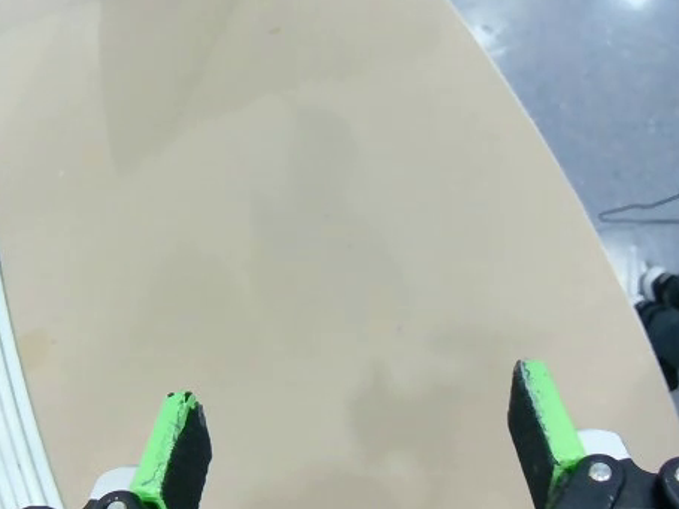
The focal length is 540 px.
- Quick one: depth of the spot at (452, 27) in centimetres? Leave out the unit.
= 43.2
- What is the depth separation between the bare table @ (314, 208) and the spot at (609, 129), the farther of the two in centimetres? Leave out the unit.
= 72.7
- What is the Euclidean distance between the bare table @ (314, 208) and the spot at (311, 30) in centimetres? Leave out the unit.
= 16.8
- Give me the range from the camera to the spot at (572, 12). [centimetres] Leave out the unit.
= 123.5
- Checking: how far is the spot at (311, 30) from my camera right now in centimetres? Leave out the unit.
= 45.5
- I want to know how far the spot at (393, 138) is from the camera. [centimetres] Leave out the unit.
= 41.7
